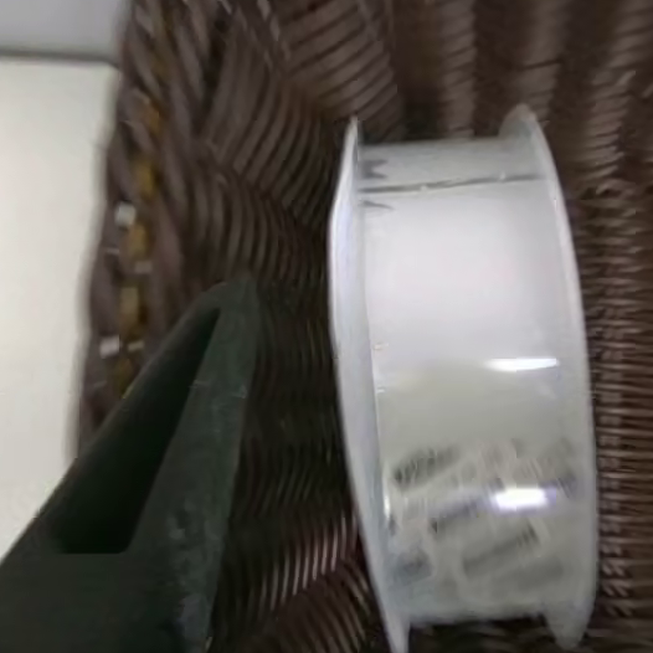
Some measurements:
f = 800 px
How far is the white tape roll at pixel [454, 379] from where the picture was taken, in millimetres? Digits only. 126
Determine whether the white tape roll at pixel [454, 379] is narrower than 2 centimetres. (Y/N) N.
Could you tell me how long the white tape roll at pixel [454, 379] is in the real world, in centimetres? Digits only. 8.7
